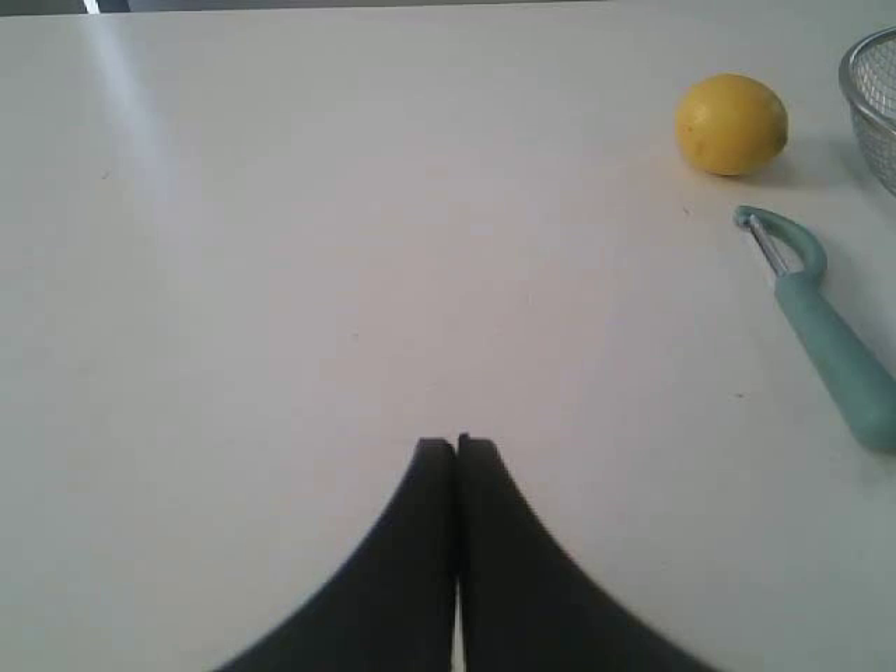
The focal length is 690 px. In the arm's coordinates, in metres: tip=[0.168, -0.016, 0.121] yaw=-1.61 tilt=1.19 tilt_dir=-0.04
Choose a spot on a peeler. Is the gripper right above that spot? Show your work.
Peeler: pixel (826, 328)
Where the gripper would land: below the picture
Error right in the picture ≈ 0.164 m
Error up in the picture ≈ 0.152 m
Picture right, in the arm's axes = (cos(yaw), sin(yaw)) = (cos(-1.61), sin(-1.61)) = (-0.039, -0.999)
Picture up, in the arm's axes = (-sin(yaw), cos(yaw)) = (0.999, -0.039)
Move = error right * picture right + error up * picture up = 0.164 * (-0.039, -0.999) + 0.152 * (0.999, -0.039) = (0.145, -0.170) m
Goal = tip + move = (0.168, -0.016) + (0.145, -0.170) = (0.313, -0.186) m
Length of the move = sqrt(0.145^2 + (-0.170)^2) = 0.223 m
Lined up (within 0.02 m)? 0.223 >= 0.02, so no
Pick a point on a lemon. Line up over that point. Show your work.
Lemon: pixel (730, 123)
Where the gripper would land: below the picture
Error right in the picture ≈ 0.158 m
Error up in the picture ≈ 0.292 m
Picture right, in the arm's axes = (cos(yaw), sin(yaw)) = (cos(-1.61), sin(-1.61)) = (-0.039, -0.999)
Picture up, in the arm's axes = (-sin(yaw), cos(yaw)) = (0.999, -0.039)
Move = error right * picture right + error up * picture up = 0.158 * (-0.039, -0.999) + 0.292 * (0.999, -0.039) = (0.286, -0.169) m
Goal = tip + move = (0.168, -0.016) + (0.286, -0.169) = (0.454, -0.185) m
Length of the move = sqrt(0.286^2 + (-0.169)^2) = 0.332 m
Lined up to begin with (within 0.02 m)? 0.332 >= 0.02, so no
